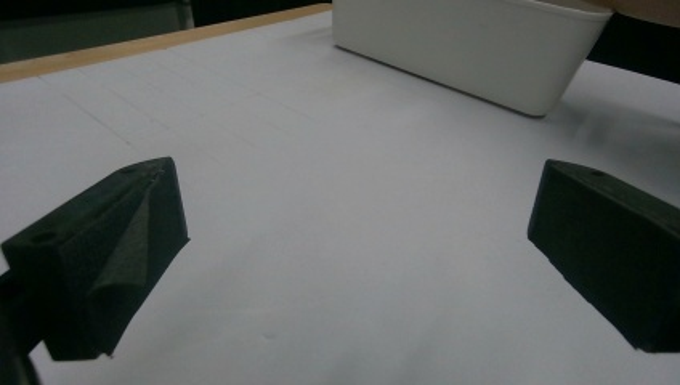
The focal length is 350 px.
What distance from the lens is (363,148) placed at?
0.897 ft

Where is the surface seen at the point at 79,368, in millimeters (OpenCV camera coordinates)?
(-102, 68, 135)

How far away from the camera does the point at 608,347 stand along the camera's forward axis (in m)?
0.164

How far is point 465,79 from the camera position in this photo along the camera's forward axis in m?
0.353

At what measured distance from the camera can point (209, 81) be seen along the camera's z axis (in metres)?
0.339

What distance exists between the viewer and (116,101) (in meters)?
0.292

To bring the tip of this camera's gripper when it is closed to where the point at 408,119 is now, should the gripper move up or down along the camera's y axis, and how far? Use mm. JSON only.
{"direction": "up", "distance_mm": 62}

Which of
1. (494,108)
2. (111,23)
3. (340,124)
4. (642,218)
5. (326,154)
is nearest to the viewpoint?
(642,218)

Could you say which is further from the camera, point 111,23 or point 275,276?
point 111,23

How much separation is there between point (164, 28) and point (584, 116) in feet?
6.228

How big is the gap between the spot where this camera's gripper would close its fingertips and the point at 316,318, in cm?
8.4

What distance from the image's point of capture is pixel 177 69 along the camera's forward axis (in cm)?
35.0

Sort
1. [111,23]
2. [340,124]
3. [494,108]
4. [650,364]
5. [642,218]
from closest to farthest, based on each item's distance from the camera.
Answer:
[642,218] < [650,364] < [340,124] < [494,108] < [111,23]

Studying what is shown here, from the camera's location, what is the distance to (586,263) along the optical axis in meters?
0.076

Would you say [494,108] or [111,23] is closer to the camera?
[494,108]

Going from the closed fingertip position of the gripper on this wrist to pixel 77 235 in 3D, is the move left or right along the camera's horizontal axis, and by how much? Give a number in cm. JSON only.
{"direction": "left", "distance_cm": 4.7}

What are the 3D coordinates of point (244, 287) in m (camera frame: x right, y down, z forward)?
(-0.047, 0.046, 0.170)

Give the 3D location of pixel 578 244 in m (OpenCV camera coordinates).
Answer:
(0.053, 0.012, 0.077)

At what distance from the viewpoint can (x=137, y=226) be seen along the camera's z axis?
2.70 inches

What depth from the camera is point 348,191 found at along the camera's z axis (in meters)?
0.232

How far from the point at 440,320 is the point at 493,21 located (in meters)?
0.272

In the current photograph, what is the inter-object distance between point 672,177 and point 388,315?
0.287m

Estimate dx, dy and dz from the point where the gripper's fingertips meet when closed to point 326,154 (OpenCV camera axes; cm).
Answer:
(-1.5, -2.4, 15.5)

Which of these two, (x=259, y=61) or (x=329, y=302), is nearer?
(x=329, y=302)

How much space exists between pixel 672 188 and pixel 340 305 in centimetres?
28.8

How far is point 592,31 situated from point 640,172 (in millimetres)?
123

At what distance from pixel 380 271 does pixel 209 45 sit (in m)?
0.358
